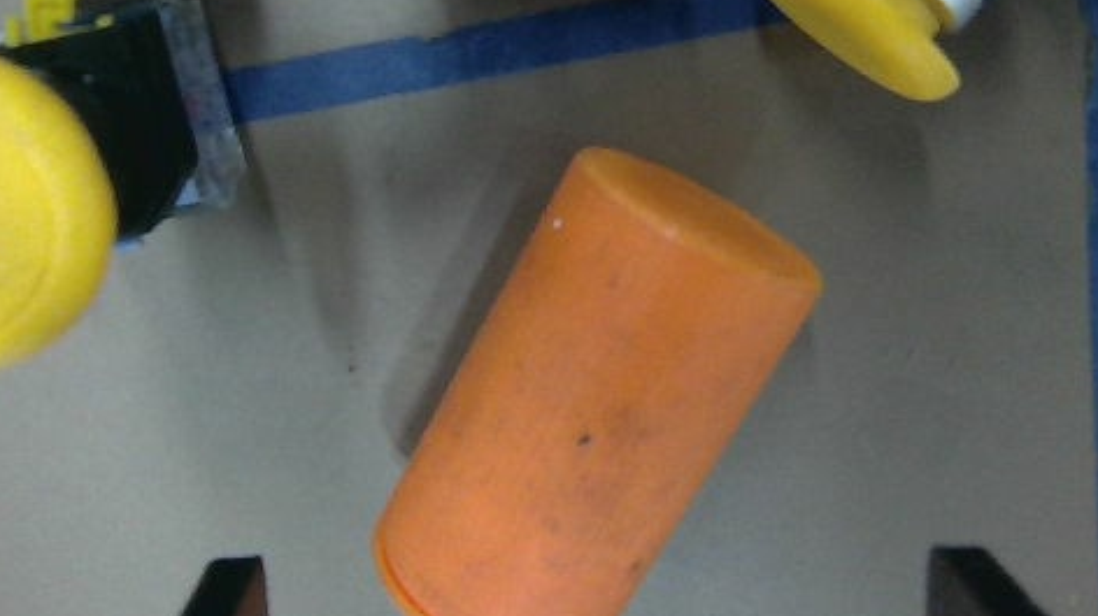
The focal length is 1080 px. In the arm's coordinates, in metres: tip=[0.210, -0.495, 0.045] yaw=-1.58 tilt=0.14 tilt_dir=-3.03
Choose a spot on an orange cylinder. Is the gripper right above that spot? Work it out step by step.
Orange cylinder: at (594, 417)
Going straight down, the gripper lands at: (582, 535)
Error right in the image ≈ 0.002 m
Error up in the image ≈ 0.020 m
Image right, in the arm's axes = (cos(yaw), sin(yaw)) = (cos(-1.58), sin(-1.58)) = (-0.009, -1.000)
Image up, in the arm's axes = (-sin(yaw), cos(yaw)) = (1.000, -0.009)
Move = error right · image right + error up · image up = 0.002 · (-0.009, -1.000) + 0.020 · (1.000, -0.009) = (0.020, -0.002) m
New position = tip + move = (0.210, -0.495) + (0.020, -0.002) = (0.230, -0.497) m
Distance to move = √(0.020² + (-0.002)²) = 0.02010 m
Lined up (within 0.02 m)? 0.02010 ≥ 0.02, so no
